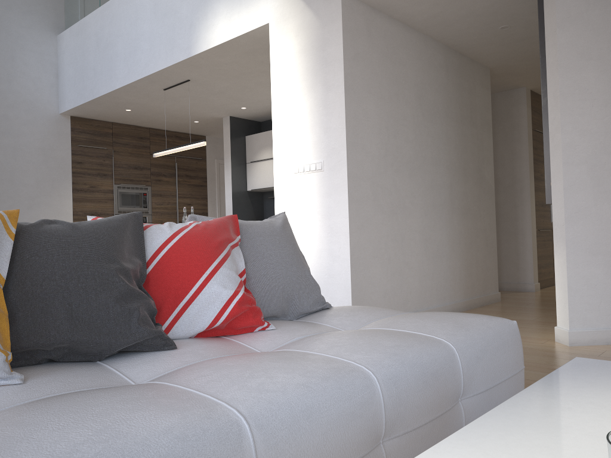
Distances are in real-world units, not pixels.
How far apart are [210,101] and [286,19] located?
2.71 m

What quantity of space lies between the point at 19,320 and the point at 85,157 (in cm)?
655

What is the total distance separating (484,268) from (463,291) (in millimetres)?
506

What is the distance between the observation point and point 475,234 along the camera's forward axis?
17.3ft

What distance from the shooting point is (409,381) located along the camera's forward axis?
1.37 m

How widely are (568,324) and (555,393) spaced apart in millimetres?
2738

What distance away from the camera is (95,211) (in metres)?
7.36

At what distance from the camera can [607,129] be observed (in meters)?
3.38

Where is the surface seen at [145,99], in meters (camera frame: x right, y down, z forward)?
(-1.96, -1.58, 6.46)

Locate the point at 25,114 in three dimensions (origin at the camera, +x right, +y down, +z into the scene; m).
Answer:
(-3.56, -1.46, 6.73)

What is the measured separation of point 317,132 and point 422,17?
1.35 metres

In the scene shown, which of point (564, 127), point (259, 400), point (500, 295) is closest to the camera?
point (259, 400)

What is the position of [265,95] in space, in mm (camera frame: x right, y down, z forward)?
(-483, -1632, 6447)

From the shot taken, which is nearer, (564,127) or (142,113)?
(564,127)

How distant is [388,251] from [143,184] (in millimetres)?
4960

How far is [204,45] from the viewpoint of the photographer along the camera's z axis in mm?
4891

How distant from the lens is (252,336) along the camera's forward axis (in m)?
1.69

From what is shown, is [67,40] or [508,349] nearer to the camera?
[508,349]

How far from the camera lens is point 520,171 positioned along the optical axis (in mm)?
6503

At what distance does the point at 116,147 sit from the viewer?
300 inches

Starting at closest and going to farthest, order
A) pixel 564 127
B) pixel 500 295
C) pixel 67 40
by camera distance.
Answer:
pixel 564 127 → pixel 500 295 → pixel 67 40

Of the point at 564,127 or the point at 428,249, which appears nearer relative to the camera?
the point at 564,127

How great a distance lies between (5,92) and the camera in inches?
258
